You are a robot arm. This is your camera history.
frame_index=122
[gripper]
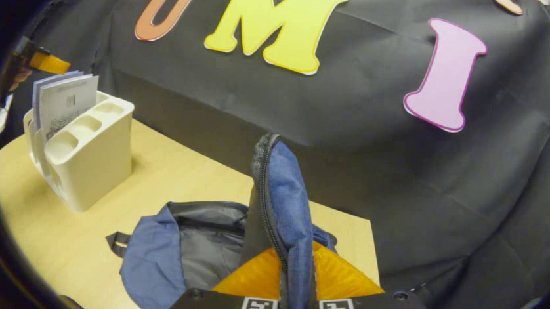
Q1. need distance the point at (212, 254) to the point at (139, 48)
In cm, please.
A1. 84.3 cm

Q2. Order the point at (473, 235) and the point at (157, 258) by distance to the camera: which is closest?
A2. the point at (157, 258)

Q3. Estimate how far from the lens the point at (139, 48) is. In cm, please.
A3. 61.7 cm

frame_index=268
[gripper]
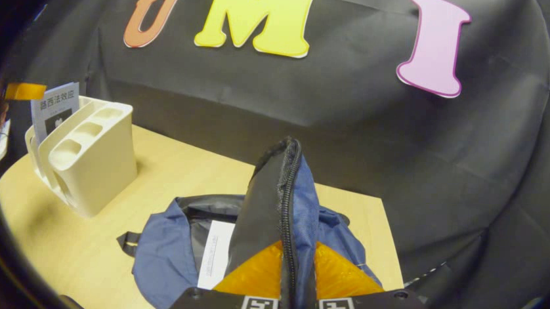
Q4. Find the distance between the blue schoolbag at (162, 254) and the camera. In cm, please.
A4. 28.0 cm

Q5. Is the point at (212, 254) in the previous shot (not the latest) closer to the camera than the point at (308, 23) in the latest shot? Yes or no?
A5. yes

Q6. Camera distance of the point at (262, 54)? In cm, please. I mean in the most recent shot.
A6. 51.2 cm

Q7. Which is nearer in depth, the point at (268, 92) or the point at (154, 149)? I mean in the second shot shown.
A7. the point at (268, 92)

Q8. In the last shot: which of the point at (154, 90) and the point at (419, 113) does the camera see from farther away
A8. the point at (154, 90)

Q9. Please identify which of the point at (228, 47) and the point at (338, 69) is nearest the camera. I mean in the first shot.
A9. the point at (338, 69)

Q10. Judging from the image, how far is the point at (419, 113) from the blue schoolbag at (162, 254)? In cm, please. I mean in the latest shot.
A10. 61.9 cm

